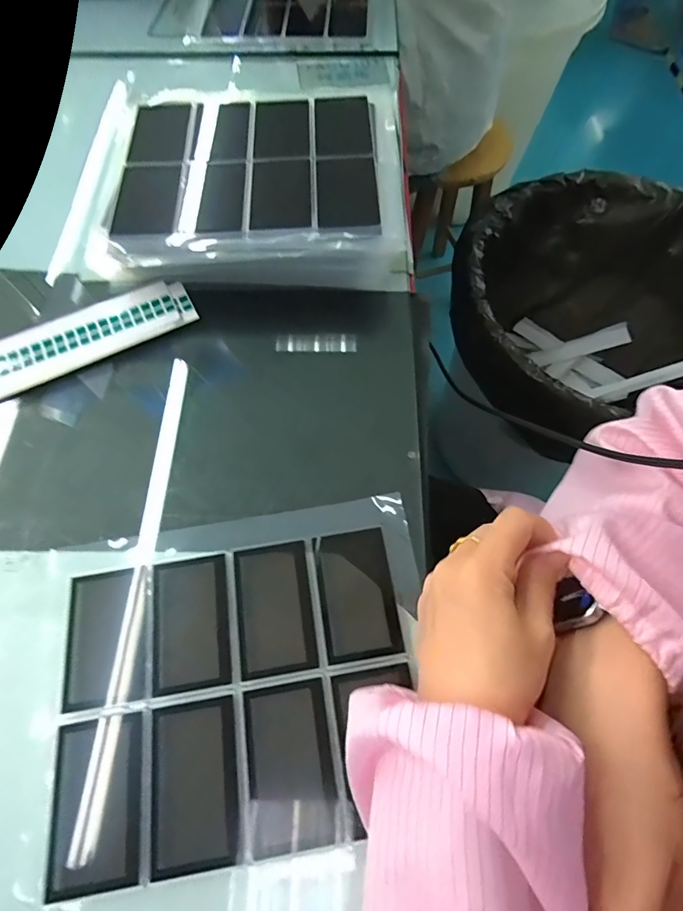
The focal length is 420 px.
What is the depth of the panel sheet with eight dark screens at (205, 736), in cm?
27.2
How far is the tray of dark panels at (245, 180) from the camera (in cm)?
41.5
